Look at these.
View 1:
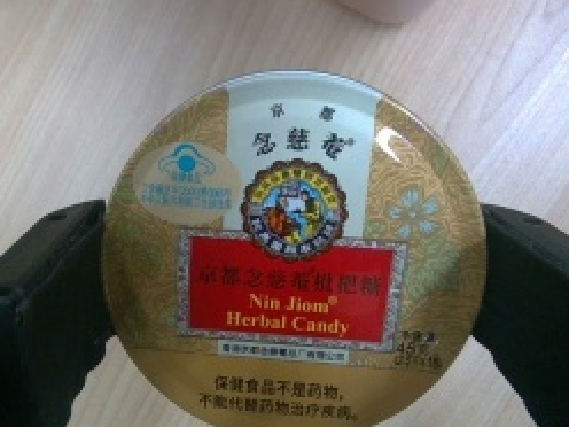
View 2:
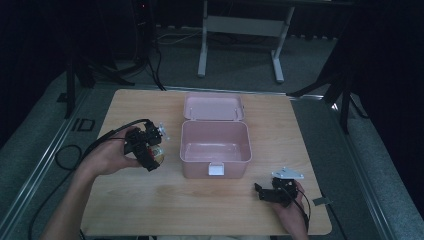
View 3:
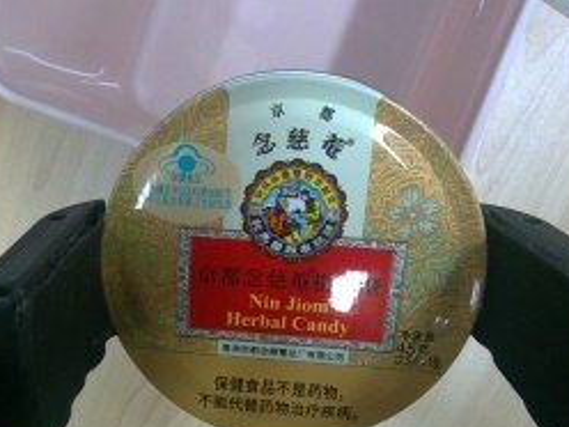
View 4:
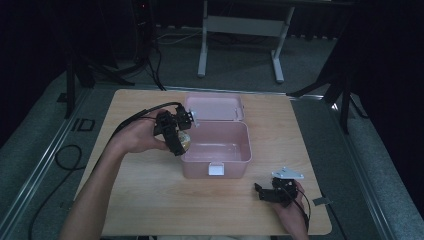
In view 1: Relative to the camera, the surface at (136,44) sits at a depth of 0.237m.
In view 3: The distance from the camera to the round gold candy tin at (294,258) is 0.085m.
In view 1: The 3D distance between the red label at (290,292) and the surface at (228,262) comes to 0.012m.
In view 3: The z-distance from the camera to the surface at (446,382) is 0.279m.
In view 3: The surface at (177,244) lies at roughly 0.084m from the camera.
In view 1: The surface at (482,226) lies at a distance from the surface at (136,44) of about 0.202m.
